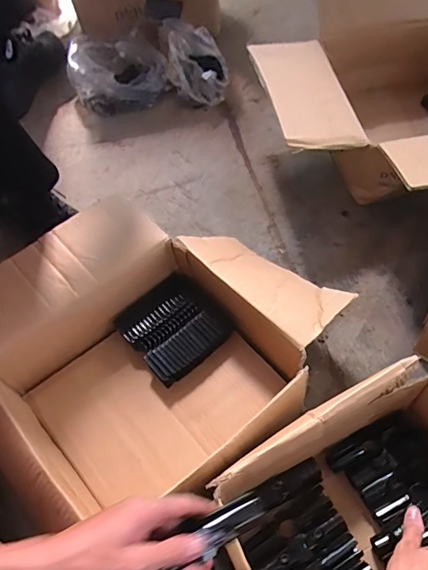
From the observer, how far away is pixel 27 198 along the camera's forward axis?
81.5 centimetres

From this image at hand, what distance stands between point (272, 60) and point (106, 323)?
569mm

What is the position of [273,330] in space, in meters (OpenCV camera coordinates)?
(0.081, 0.064, 0.576)

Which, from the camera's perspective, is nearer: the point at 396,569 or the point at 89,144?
the point at 396,569

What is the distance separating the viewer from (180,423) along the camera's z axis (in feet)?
2.004

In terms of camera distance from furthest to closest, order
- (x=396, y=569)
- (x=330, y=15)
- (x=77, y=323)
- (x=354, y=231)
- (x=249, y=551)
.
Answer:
(x=330, y=15)
(x=354, y=231)
(x=77, y=323)
(x=249, y=551)
(x=396, y=569)

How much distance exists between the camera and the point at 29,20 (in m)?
1.156

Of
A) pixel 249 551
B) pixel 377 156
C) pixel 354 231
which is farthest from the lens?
pixel 354 231

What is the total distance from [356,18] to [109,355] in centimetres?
81.1

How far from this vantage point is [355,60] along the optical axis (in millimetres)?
971

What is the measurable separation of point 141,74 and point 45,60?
21.6 cm

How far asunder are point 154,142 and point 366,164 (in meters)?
0.462

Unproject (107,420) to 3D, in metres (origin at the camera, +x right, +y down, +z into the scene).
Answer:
(-0.153, 0.201, 0.632)

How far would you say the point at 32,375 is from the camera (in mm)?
632

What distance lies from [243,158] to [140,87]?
0.932ft

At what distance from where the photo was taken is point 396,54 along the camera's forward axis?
0.949 m

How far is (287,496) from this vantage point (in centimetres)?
54.2

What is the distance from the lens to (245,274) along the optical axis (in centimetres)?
64.7

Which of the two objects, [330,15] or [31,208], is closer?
[31,208]

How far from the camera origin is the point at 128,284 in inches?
26.09

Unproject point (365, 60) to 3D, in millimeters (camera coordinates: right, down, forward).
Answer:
(321, -457, 969)

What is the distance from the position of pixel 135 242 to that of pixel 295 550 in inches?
18.78

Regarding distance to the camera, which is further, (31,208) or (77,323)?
(31,208)
